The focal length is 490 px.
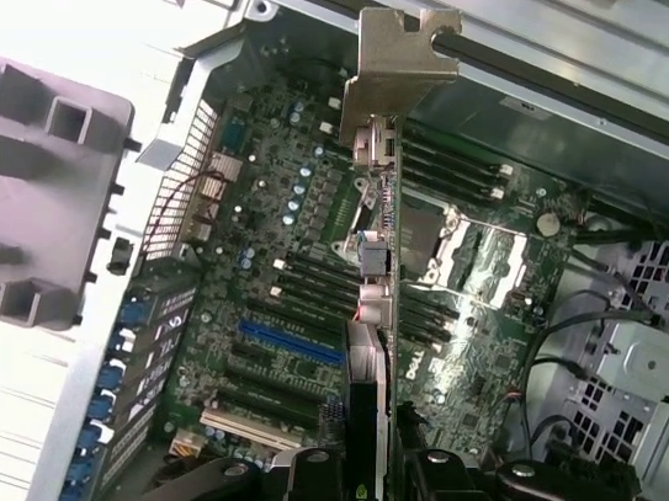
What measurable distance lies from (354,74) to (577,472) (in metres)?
0.331

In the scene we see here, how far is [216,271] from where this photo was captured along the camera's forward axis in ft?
1.326

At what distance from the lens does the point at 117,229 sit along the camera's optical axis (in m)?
0.253

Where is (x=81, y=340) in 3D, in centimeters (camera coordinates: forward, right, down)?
(25.4, -13.3, 4.7)

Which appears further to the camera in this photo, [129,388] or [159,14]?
[159,14]

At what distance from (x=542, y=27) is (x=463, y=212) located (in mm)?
177

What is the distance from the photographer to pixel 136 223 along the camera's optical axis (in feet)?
0.827

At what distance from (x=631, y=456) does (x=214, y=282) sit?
13.64 inches

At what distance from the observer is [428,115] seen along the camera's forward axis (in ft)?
1.244

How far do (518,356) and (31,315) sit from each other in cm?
39.9

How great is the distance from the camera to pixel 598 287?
16.51 inches

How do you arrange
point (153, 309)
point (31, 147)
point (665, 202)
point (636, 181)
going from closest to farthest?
point (153, 309), point (636, 181), point (665, 202), point (31, 147)

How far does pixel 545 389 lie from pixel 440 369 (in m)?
0.104

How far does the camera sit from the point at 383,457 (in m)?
0.127

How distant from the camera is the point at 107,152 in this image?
411mm

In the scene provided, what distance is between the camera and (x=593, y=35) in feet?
1.378

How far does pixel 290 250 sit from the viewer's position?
0.393 meters

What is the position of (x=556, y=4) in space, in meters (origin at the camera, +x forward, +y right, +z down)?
(0.419, 0.191, -0.213)

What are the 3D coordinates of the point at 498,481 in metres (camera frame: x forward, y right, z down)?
(0.097, 0.034, 0.048)

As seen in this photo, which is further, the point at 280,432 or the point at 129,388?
the point at 280,432

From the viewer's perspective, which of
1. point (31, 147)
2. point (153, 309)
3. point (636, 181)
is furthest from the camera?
point (31, 147)

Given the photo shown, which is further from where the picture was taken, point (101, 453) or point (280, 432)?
point (280, 432)

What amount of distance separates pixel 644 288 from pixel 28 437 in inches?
21.69
